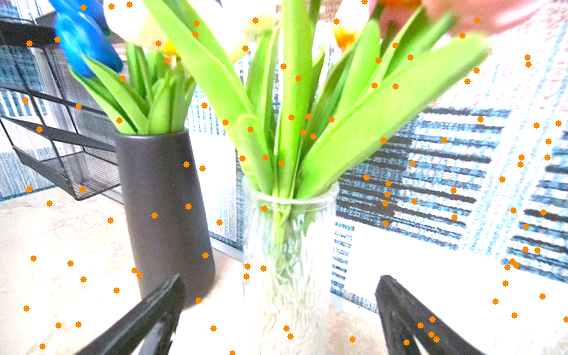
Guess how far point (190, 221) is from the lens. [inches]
9.2
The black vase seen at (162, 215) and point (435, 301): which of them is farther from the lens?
point (435, 301)
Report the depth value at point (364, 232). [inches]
10.7
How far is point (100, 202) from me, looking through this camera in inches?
19.9
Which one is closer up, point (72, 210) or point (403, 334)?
point (403, 334)
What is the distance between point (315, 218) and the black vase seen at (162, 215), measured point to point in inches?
6.8
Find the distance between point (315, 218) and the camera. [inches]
4.9
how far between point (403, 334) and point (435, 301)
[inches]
9.4
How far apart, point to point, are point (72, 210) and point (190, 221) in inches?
17.7
